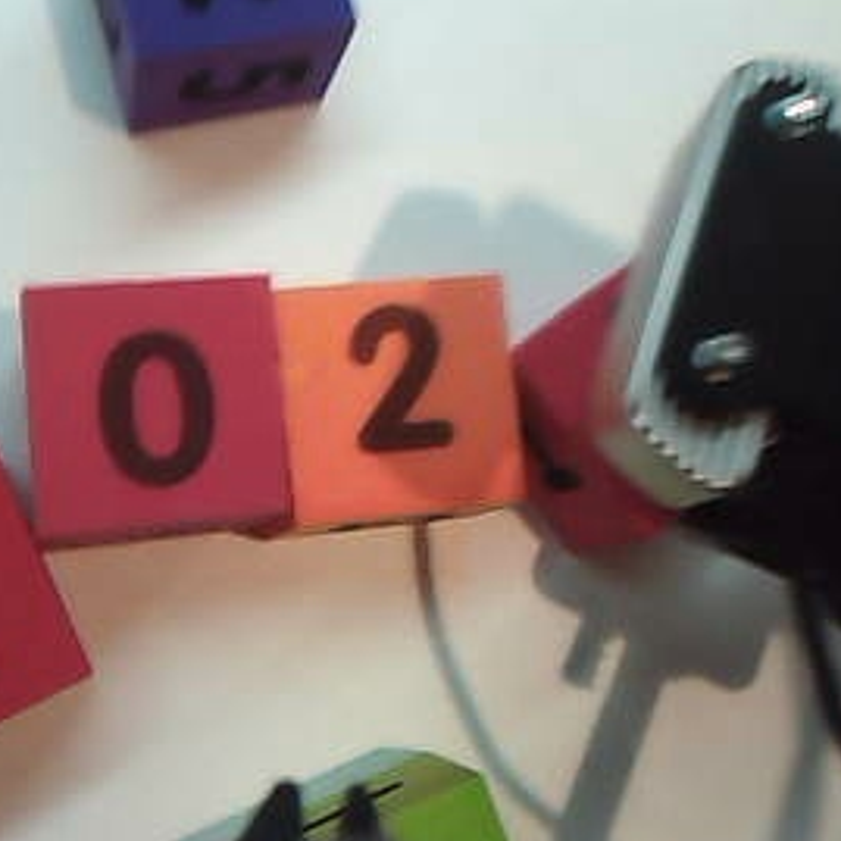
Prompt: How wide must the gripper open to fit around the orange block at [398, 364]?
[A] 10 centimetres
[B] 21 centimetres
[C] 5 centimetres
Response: C

